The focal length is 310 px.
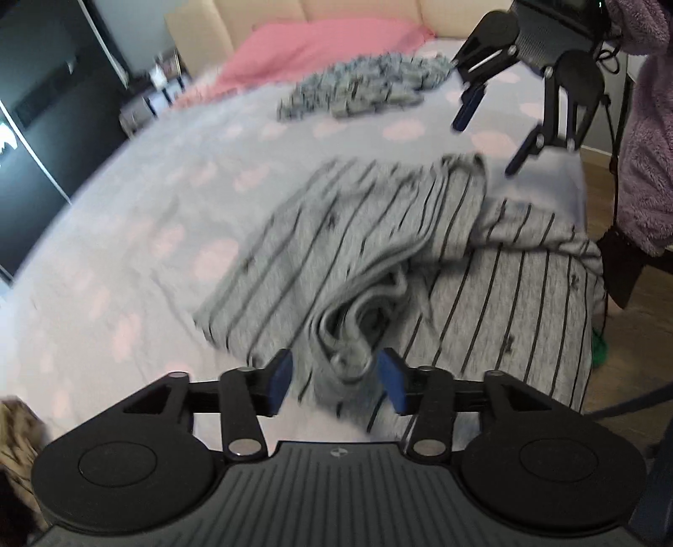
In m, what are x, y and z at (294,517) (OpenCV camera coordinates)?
(-0.008, 0.040, 0.042)

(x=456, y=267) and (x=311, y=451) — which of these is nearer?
(x=311, y=451)

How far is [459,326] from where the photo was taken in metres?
0.245

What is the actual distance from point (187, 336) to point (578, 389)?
1.268 feet

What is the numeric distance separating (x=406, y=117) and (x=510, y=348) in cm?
42.8

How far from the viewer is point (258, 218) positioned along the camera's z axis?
1.372ft

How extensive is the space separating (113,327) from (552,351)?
53.9cm

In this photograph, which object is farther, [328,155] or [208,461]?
[328,155]

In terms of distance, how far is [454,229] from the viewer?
248 mm

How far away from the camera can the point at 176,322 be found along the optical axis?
1.123 ft

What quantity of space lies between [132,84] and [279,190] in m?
2.213

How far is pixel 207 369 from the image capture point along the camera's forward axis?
28.9 cm

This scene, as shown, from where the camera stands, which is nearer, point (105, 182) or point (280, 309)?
point (280, 309)

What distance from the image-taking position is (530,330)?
8.80 inches

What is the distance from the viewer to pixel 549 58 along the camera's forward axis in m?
0.153

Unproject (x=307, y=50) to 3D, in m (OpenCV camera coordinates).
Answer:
(-0.097, -0.718, 0.783)

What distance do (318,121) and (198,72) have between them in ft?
4.688

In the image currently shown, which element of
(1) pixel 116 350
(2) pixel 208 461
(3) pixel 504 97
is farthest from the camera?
(3) pixel 504 97

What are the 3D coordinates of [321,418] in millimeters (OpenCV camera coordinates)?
(-14, 109, 233)

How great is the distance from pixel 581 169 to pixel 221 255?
506 millimetres

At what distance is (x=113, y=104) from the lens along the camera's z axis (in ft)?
5.379

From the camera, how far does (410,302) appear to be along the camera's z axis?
262 mm

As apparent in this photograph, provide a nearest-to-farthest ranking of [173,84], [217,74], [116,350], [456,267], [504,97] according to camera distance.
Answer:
1. [456,267]
2. [116,350]
3. [504,97]
4. [217,74]
5. [173,84]
